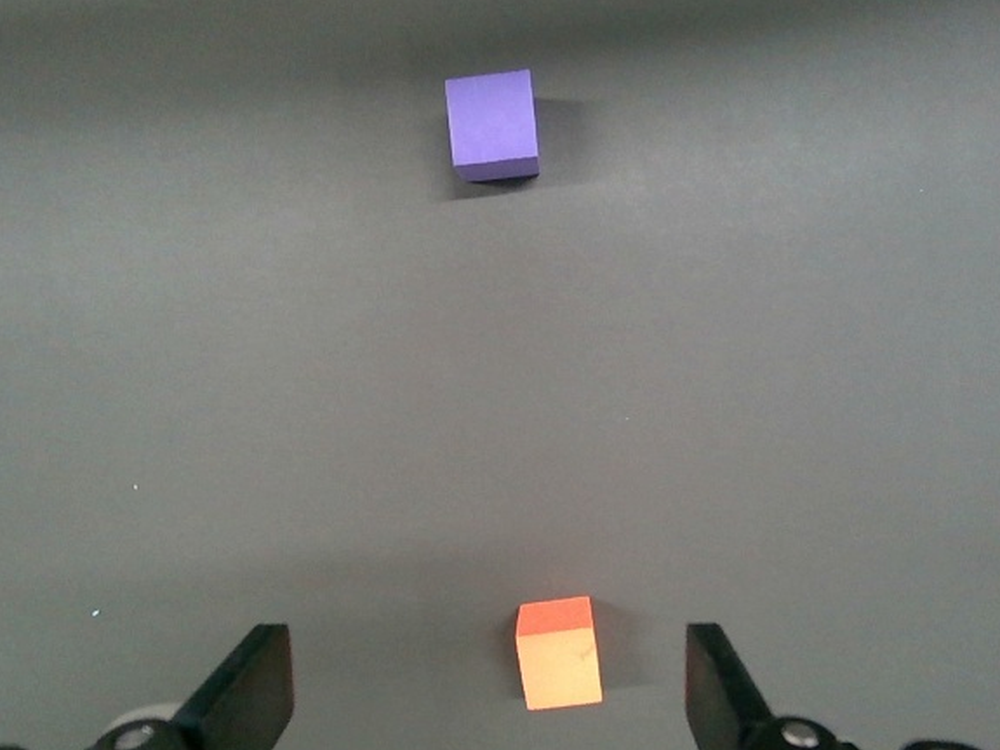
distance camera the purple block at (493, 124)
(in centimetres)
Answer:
48 centimetres.
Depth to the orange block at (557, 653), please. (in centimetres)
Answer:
Roughly 52 centimetres.
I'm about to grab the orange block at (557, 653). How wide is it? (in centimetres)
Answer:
Best guess: 6 centimetres.
